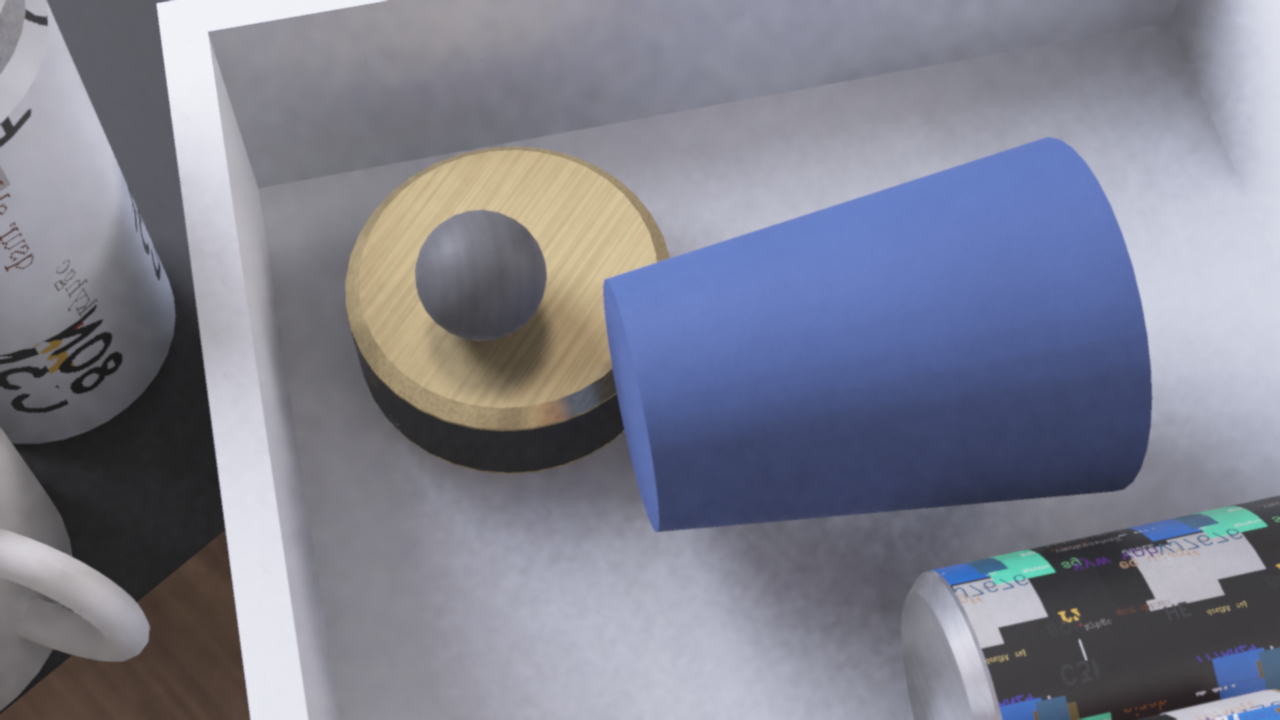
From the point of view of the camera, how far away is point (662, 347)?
15.74 inches

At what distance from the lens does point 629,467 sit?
0.482 metres

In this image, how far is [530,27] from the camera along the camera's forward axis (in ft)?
1.595

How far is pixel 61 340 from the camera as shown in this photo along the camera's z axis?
0.445 m

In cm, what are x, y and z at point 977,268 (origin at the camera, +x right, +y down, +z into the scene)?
(7.4, -2.0, 39.9)

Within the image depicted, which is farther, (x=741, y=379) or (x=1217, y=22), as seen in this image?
(x=1217, y=22)

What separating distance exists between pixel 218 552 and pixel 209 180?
100 mm

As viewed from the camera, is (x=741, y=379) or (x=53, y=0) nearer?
(x=741, y=379)

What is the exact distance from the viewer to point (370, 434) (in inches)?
19.14

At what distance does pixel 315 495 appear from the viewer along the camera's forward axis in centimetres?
47.8

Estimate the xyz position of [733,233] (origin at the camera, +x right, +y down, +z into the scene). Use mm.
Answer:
(27, -36, 516)

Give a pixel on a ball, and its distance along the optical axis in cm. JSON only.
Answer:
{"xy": [480, 275], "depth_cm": 43.4}

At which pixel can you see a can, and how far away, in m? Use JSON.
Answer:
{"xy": [523, 373], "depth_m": 0.456}

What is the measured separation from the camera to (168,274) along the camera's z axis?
1.685 feet

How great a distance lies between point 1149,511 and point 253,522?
232 mm

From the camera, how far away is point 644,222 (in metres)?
0.477

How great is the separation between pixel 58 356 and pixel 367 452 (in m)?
0.083

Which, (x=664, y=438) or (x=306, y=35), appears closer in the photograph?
(x=664, y=438)

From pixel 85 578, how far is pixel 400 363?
9.7cm
